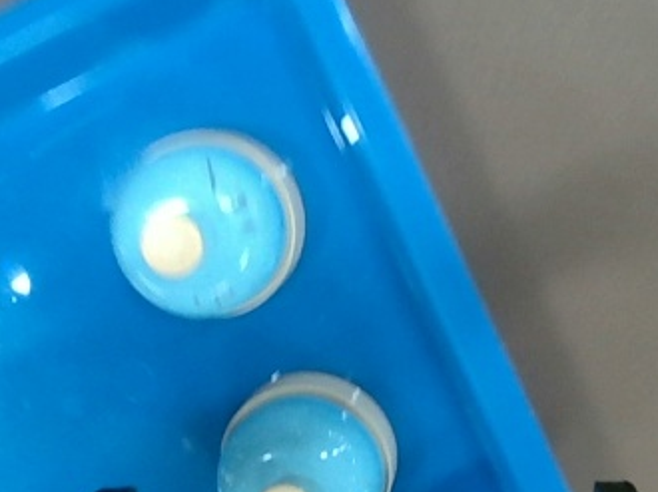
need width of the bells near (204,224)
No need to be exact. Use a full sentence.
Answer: Side to side, the width of the bells near (204,224) is about 6cm.
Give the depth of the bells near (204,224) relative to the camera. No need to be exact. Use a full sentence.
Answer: Along the camera's viewing axis, the bells near (204,224) is 24cm out.
